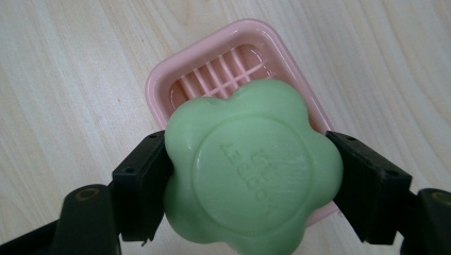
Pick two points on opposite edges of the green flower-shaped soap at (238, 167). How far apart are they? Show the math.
Physical size ≈ 5.6 cm
Opposite edges: (174, 167), (341, 167)
Size in the image = 341 - 174 = 167 px
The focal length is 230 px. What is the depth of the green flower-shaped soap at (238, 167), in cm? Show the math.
Distance = focal length * physical size / size in the image = 230 * 5.6 / 167 = 7.7 cm
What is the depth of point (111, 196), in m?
0.064
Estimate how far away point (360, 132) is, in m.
0.162
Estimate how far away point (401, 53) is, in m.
0.162
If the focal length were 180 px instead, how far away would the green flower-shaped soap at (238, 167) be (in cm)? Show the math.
Distance = focal length * physical size / size in the image = 180 * 5.6 / 167 = 6.0 cm
